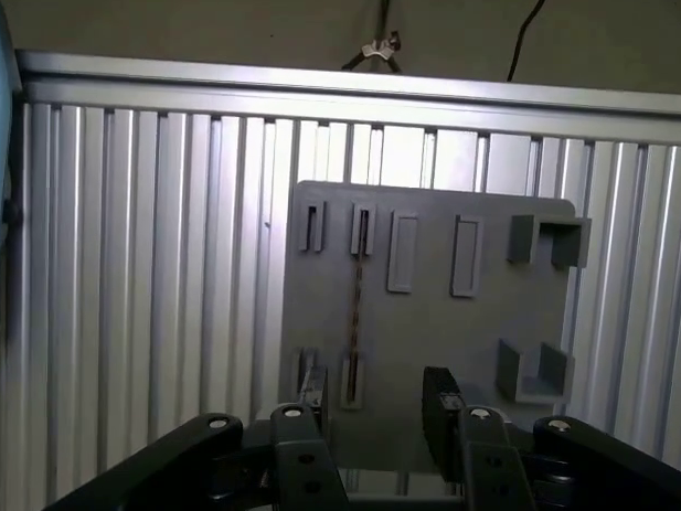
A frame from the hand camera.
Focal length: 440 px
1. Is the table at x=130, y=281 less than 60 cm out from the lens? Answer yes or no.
yes
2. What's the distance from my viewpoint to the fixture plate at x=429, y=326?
32.1 cm
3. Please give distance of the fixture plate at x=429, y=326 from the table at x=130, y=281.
22.7 cm
